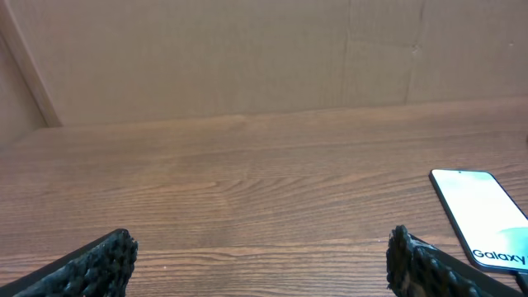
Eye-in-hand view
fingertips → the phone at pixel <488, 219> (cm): 31
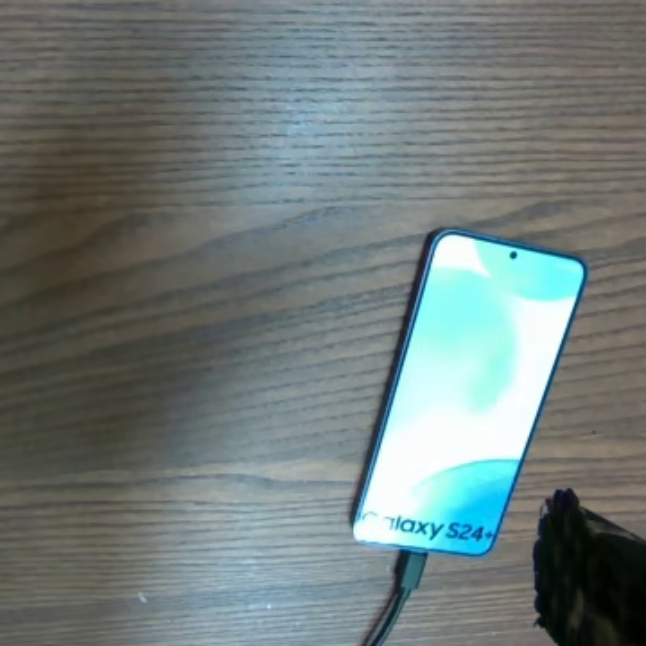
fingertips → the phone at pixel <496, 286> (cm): 20
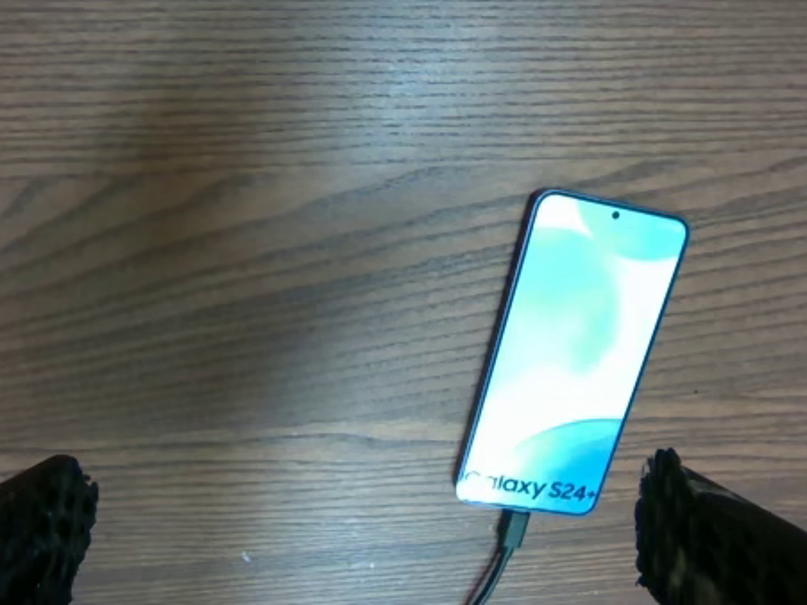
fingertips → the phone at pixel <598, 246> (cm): 20
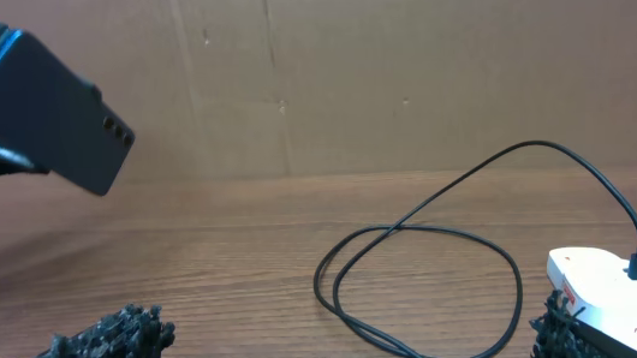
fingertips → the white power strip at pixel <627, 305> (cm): 26
